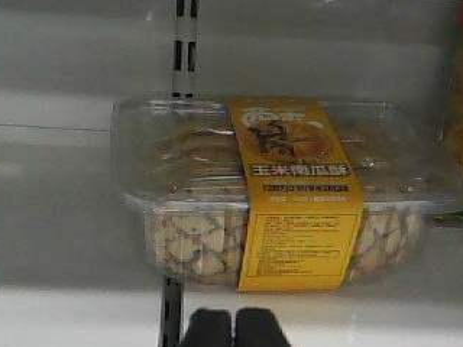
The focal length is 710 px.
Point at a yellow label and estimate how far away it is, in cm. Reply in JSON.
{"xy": [304, 190], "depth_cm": 44.8}
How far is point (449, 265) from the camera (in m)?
0.548
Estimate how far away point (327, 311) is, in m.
0.492
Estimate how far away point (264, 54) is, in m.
0.620
